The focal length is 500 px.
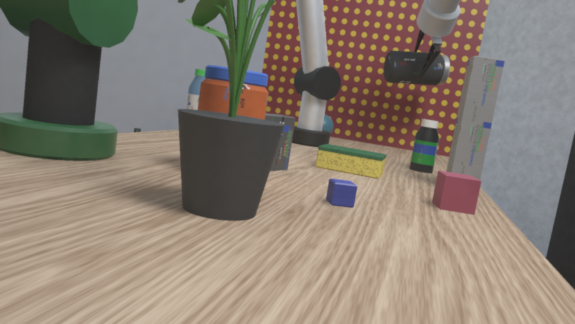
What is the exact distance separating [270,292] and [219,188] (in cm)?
13.4

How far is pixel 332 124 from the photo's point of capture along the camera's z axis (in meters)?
1.348

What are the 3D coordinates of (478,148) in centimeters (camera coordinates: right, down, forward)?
(27.6, -2.0, 71.8)

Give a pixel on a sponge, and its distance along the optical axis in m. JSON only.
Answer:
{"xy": [350, 161], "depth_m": 0.751}

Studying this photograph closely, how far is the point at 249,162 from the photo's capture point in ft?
1.239

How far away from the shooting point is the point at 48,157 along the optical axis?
51.5 centimetres

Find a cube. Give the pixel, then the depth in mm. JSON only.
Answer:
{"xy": [341, 193], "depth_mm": 502}

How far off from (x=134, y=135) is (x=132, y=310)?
2.097 feet

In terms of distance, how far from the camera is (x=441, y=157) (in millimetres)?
1338

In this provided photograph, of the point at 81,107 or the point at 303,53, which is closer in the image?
the point at 81,107

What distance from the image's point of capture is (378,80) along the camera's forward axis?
144.2 centimetres

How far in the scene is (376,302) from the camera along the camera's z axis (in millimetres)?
269

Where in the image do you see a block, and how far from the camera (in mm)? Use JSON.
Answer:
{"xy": [456, 192], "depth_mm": 570}

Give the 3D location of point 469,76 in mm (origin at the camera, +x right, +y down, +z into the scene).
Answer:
(263, -124, 718)

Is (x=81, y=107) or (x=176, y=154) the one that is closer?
(x=81, y=107)

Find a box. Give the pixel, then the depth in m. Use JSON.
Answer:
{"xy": [475, 116], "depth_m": 0.714}

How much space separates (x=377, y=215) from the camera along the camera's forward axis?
1.613 feet

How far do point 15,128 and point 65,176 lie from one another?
0.346ft

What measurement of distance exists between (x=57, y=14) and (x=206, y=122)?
252 mm

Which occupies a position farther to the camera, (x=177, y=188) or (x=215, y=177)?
(x=177, y=188)

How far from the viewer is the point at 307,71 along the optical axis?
108.9 cm
